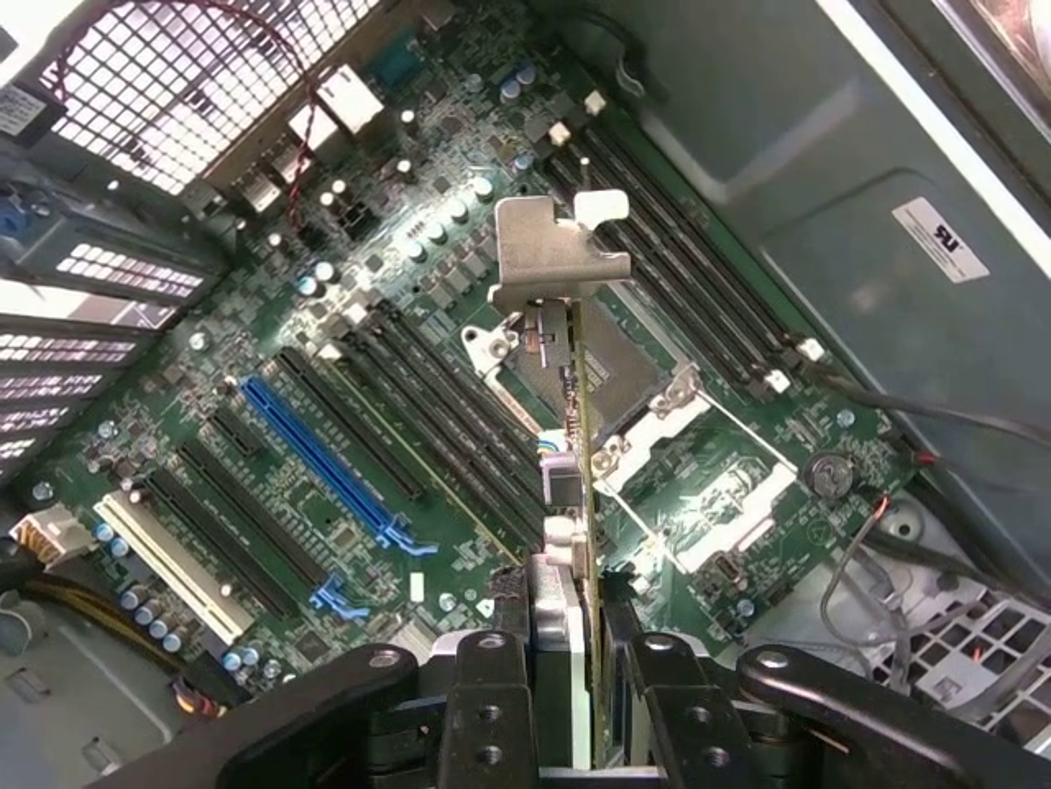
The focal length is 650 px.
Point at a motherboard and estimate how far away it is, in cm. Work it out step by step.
Location: (307, 484)
Opposite edges: (225, 666), (705, 205)
Apparent size = √((705 − 225)² + (666 − 205)²) = 666 px
Actual size ≈ 30.5 cm
Distance = focal length × actual size / apparent size = 650 × 30.5 / 666 = 29.8 cm
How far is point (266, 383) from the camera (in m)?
0.294
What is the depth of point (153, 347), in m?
0.292
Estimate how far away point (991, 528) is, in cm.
30.6
